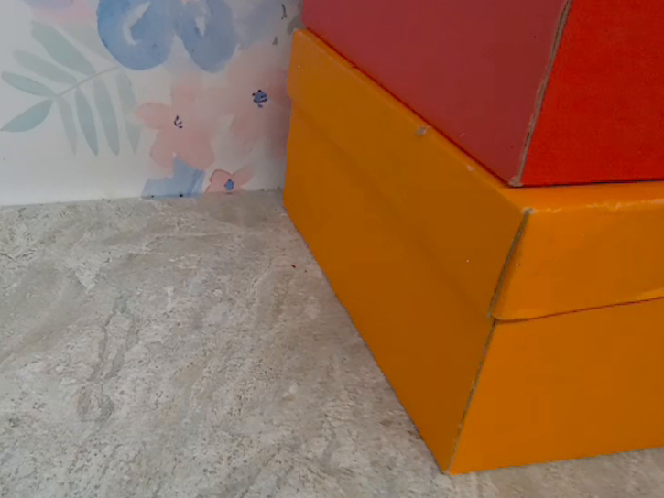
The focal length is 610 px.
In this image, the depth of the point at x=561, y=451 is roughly 28.2 cm.
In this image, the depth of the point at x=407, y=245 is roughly 28.2 cm.
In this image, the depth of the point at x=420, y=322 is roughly 27.7 cm.
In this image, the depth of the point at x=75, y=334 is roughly 30.4 cm.
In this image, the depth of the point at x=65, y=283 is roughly 34.1 cm.
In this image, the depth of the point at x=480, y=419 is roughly 25.5 cm.
